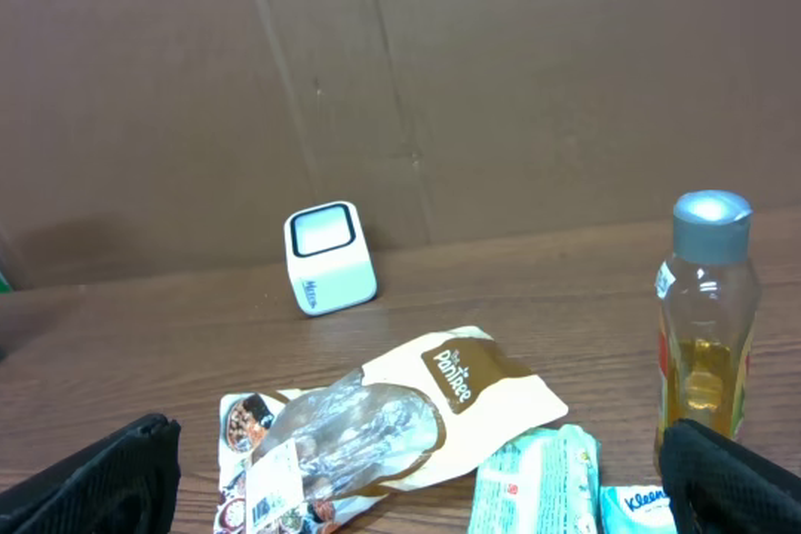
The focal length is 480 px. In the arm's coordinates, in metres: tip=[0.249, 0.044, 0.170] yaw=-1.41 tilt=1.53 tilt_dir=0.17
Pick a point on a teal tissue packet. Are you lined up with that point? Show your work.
Teal tissue packet: at (536, 479)
Going straight down, the gripper lands: below the picture
Error right in the picture ≈ 0.025 m
Error up in the picture ≈ 0.113 m
Picture right, in the arm's axes = (cos(yaw), sin(yaw)) = (cos(-1.41), sin(-1.41)) = (0.160, -0.987)
Picture up, in the arm's axes = (-sin(yaw), cos(yaw)) = (0.987, 0.160)
Move = error right × picture right + error up × picture up = 0.025 × (0.160, -0.987) + 0.113 × (0.987, 0.160) = (0.116, -0.007) m
Goal = tip + move = (0.249, 0.044) + (0.116, -0.007) = (0.365, 0.037) m
Distance to move = √(0.116² + (-0.007)²) = 0.116 m
Lined up (within 0.02 m)? 0.116 ≥ 0.02, so no
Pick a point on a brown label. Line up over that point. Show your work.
Brown label: at (467, 364)
Going straight down, the gripper lands: below the picture
Error right in the picture ≈ -0.006 m
Error up in the picture ≈ 0.210 m
Picture right, in the arm's axes = (cos(yaw), sin(yaw)) = (cos(-1.41), sin(-1.41)) = (0.160, -0.987)
Picture up, in the arm's axes = (-sin(yaw), cos(yaw)) = (0.987, 0.160)
Move = error right × picture right + error up × picture up = -0.006 × (0.160, -0.987) + 0.210 × (0.987, 0.160) = (0.206, 0.040) m
Goal = tip + move = (0.249, 0.044) + (0.206, 0.040) = (0.455, 0.084) m
Distance to move = √(0.206² + 0.040²) = 0.210 m
Already lined up (within 0.02 m)? 0.210 ≥ 0.02, so no
